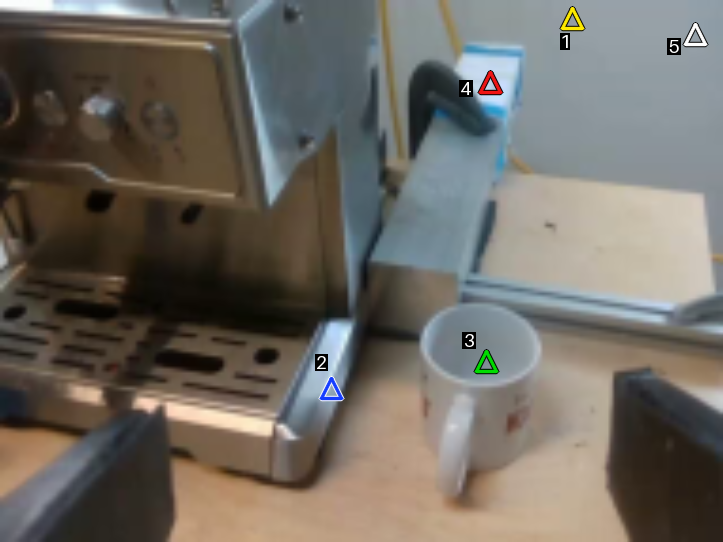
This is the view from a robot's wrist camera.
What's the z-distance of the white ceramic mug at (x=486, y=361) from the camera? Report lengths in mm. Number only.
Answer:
528
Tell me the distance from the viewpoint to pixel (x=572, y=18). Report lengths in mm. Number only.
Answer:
1260
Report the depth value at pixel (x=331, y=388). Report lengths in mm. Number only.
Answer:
519
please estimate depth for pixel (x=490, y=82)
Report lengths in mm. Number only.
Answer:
840
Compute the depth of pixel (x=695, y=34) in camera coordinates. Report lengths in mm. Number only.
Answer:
1218
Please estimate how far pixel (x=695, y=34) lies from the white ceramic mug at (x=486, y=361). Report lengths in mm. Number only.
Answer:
976
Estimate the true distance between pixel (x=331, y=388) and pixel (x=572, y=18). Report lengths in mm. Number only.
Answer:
1009
